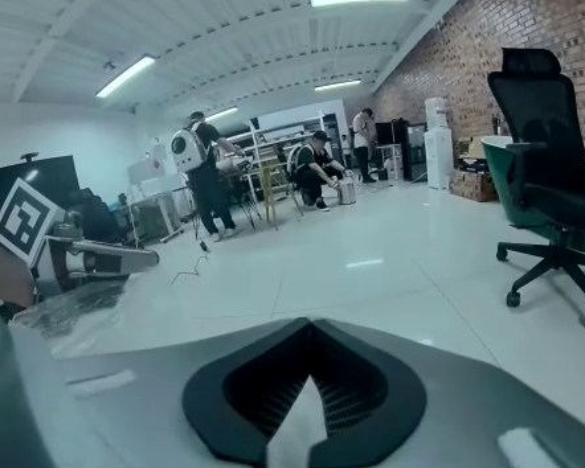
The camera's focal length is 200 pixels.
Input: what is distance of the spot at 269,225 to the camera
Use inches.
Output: 99.8 in
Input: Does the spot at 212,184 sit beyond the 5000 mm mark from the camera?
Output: no
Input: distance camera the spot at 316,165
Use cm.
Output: 250.4 cm
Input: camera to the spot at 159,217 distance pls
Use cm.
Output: 337.7 cm
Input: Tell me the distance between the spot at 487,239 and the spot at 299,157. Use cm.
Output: 231.7 cm
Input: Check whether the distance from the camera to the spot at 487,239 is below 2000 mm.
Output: yes
